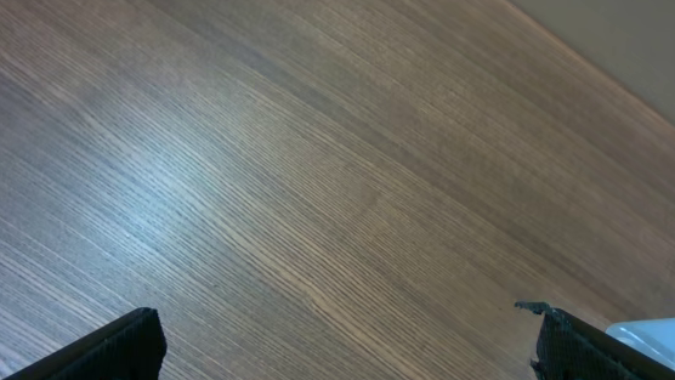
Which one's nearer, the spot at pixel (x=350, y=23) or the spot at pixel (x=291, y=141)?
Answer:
The spot at pixel (x=291, y=141).
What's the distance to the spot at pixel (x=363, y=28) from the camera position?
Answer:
Approximately 356 mm.
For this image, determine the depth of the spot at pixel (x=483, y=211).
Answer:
Approximately 317 mm.
